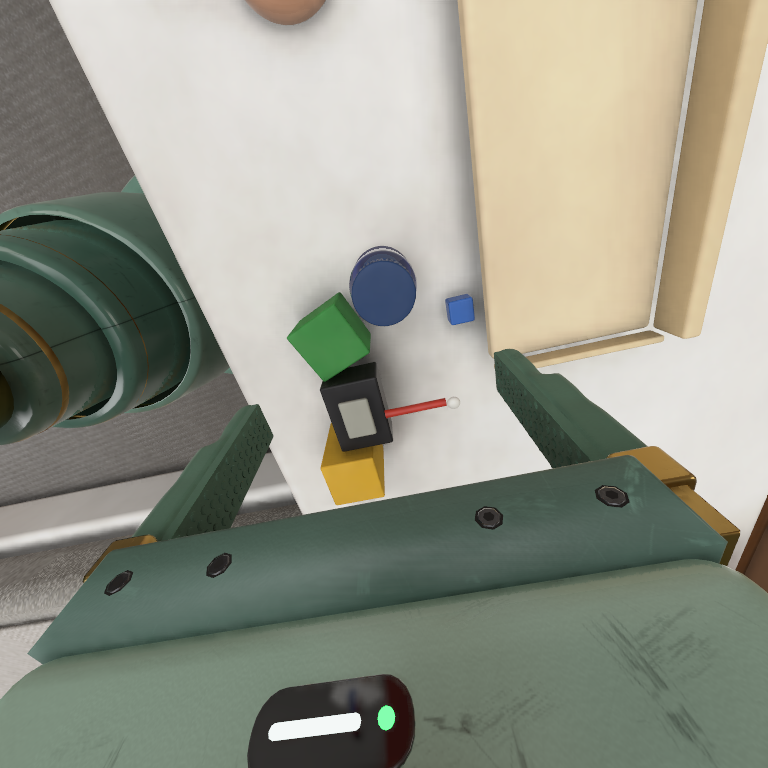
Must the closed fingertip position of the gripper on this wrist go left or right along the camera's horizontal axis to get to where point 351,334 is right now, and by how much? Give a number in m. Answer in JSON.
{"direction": "left", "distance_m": 0.023}

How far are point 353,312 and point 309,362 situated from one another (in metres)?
0.063

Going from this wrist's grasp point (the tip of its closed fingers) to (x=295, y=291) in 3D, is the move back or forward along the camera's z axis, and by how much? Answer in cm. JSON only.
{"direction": "forward", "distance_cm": 14.1}

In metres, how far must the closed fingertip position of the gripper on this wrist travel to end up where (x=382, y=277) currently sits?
0.097

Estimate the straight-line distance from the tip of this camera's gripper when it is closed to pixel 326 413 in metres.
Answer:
0.211

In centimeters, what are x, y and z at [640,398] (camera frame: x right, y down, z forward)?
(28.1, 1.6, 35.2)

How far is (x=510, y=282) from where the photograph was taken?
0.809ft

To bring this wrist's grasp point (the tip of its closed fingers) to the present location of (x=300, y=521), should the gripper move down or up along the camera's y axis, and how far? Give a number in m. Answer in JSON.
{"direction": "down", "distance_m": 0.022}

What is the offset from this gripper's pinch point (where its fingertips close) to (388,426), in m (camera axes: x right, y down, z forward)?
(0.007, 0.033, 0.138)

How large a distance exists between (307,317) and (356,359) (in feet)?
0.195

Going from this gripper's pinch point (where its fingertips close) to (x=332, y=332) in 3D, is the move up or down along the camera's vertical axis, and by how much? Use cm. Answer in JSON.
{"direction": "up", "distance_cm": 4.8}

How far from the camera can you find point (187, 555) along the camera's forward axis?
64 millimetres

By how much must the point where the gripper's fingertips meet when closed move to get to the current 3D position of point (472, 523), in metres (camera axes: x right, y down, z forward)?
(0.019, 0.018, -0.097)

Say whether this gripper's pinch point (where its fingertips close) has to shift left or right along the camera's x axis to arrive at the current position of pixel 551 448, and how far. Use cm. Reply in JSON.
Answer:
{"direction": "right", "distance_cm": 5.6}

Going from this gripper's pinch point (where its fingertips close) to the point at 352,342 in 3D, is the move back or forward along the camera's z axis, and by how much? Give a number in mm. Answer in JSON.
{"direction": "forward", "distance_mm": 111}

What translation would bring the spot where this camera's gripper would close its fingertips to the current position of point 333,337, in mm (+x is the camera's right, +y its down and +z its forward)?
(-38, -44, 109)

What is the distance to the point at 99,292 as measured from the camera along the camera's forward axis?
36.8 centimetres

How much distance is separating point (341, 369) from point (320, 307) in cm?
5.9

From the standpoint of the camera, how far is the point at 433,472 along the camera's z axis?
39.5cm

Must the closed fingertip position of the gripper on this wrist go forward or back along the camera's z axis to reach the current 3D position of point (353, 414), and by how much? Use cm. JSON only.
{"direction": "forward", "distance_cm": 12.6}
